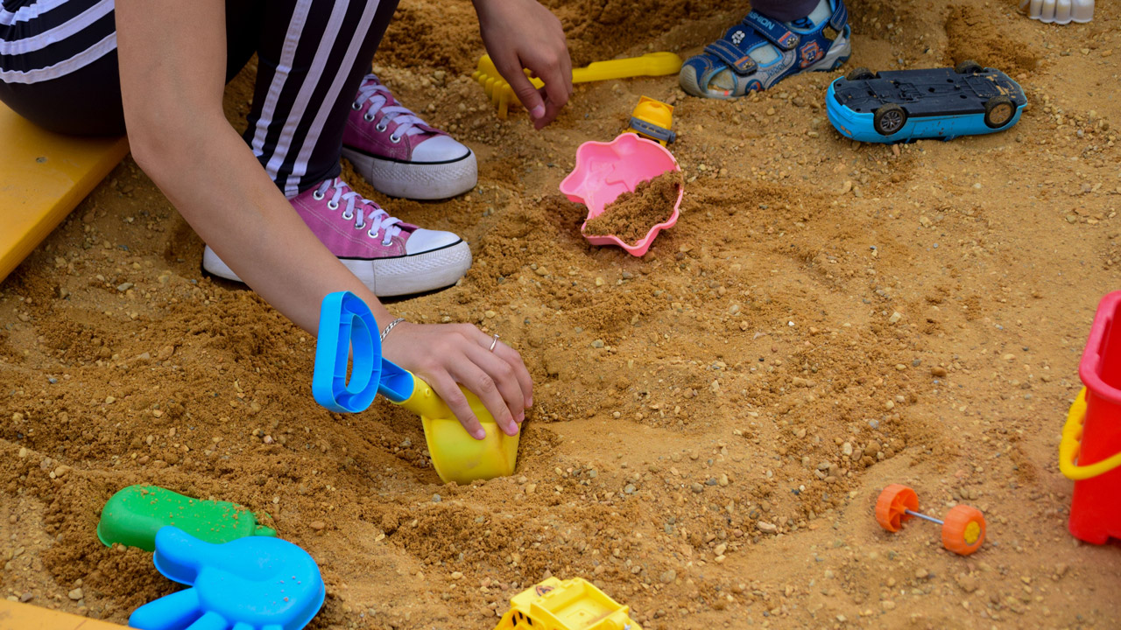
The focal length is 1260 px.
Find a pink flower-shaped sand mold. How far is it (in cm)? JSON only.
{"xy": [616, 180], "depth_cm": 129.8}
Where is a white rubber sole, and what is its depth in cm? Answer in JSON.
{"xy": [387, 270], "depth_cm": 119.9}
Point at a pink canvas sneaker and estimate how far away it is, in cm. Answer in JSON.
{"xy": [373, 242], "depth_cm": 120.5}
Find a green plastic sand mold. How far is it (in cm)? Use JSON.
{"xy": [174, 510], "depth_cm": 91.7}
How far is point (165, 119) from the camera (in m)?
0.91
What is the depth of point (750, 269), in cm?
116.9
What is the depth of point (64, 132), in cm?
121.0
